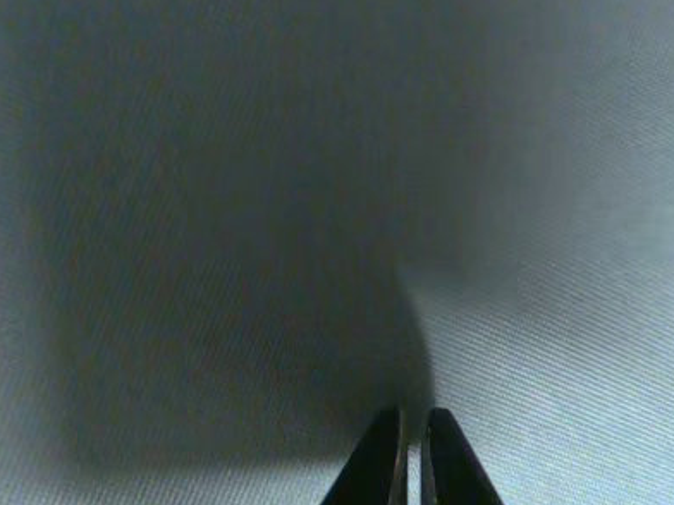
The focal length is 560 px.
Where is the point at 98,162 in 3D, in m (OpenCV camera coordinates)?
(-0.038, -0.015, 0.095)

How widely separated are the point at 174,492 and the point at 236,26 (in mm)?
80

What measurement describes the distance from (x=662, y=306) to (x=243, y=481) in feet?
0.297

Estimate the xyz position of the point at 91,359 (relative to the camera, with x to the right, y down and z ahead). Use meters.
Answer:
(-0.040, 0.018, 0.098)

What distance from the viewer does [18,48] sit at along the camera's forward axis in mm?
91

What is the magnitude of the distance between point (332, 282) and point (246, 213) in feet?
0.062

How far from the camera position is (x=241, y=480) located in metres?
0.101

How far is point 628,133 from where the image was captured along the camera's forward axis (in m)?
0.108

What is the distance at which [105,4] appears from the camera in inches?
3.61

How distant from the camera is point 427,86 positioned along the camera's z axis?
0.330 feet

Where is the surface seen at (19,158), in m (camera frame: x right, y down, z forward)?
(-0.049, -0.015, 0.093)

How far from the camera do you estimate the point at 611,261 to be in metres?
0.109

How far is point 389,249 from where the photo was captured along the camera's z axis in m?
0.102

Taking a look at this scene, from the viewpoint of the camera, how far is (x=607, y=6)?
0.343 ft

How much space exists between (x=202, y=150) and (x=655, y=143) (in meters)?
0.090

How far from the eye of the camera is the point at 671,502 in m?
0.116

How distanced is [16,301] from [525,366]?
0.090 metres
